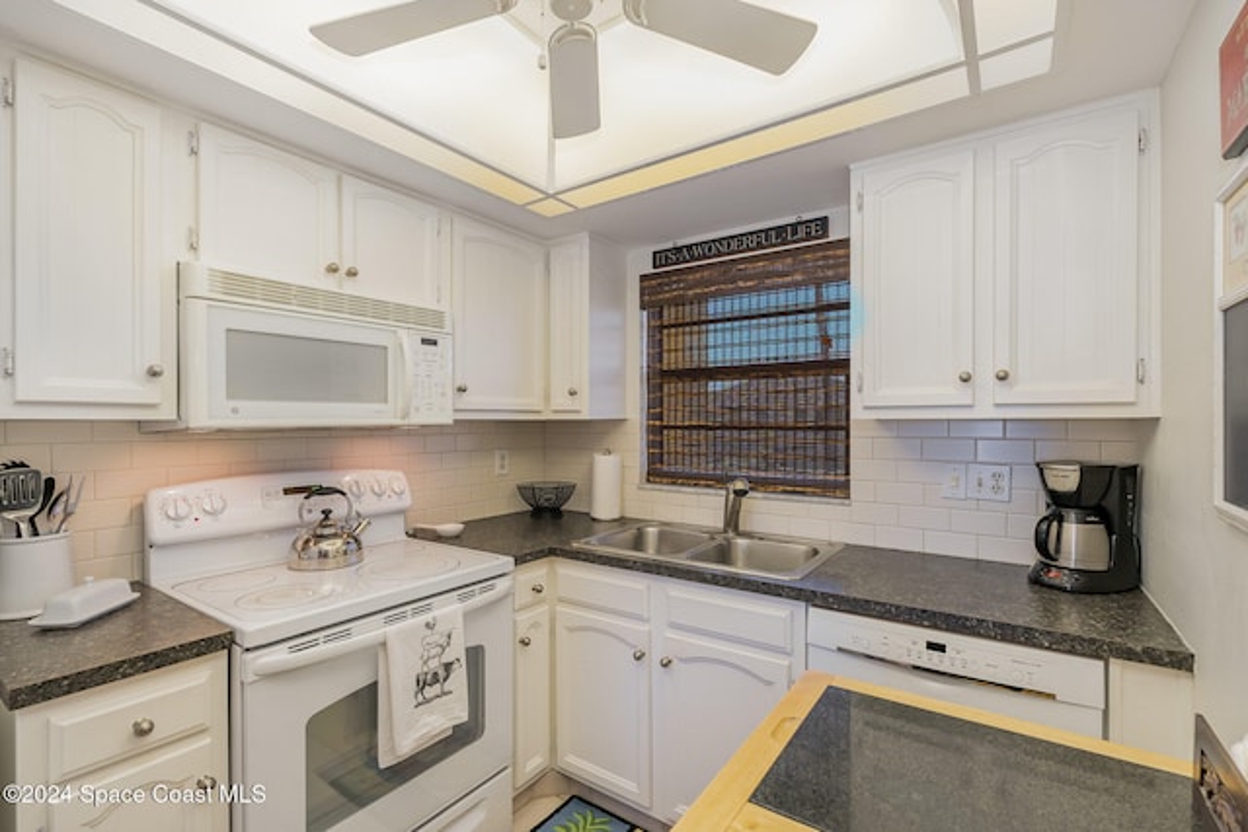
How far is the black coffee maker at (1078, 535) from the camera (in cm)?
152.5
